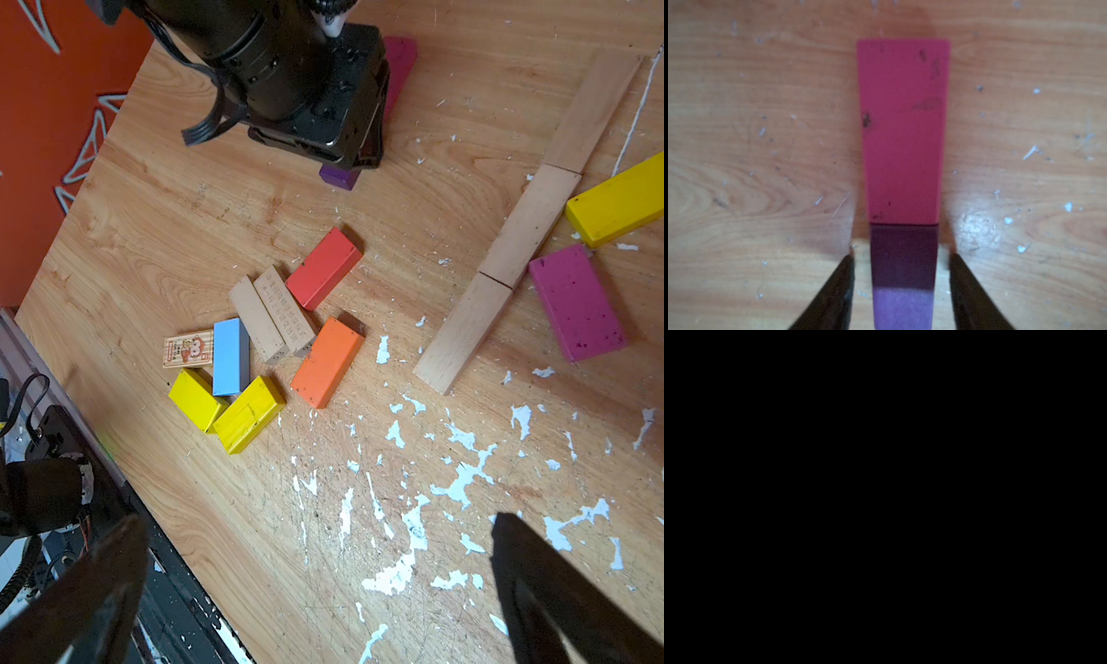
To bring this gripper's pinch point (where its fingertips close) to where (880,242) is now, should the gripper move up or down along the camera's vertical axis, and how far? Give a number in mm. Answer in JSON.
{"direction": "up", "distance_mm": 18}

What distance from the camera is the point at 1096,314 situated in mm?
96

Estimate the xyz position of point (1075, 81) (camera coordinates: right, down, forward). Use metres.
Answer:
(0.071, -0.030, 0.063)

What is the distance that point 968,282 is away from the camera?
7.5 centimetres

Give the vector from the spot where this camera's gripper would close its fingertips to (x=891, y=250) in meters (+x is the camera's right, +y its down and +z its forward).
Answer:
(-0.006, -0.015, -0.019)

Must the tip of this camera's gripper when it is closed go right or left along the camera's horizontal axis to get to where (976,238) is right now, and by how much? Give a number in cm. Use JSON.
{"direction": "right", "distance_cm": 3.7}

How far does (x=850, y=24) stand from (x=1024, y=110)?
0.241ft

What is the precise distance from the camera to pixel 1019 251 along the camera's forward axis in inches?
3.50

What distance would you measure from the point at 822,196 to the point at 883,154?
0.042 m

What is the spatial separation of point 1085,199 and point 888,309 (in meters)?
0.102

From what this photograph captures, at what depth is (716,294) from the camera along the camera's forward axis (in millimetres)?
120

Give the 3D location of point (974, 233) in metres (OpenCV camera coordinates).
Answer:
(0.043, 0.031, 0.088)

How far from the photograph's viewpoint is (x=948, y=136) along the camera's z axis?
7.6cm

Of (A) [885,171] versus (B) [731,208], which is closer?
(A) [885,171]

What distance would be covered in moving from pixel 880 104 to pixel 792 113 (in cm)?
4.2

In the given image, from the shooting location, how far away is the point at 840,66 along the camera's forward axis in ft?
0.236

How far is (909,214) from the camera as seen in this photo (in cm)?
7.2

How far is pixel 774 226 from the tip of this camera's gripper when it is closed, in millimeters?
68

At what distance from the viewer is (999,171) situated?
3.05 inches

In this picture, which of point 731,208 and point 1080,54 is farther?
point 731,208

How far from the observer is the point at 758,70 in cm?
7.6

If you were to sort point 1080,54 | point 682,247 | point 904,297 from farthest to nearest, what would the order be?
point 682,247 > point 904,297 > point 1080,54

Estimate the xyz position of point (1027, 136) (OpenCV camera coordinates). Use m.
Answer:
(0.058, -0.011, 0.072)

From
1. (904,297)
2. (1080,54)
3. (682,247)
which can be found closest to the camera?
(1080,54)

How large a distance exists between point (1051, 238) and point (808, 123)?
4.90 inches

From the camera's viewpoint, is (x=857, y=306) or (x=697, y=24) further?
(x=857, y=306)

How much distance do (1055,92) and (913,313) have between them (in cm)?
10.7
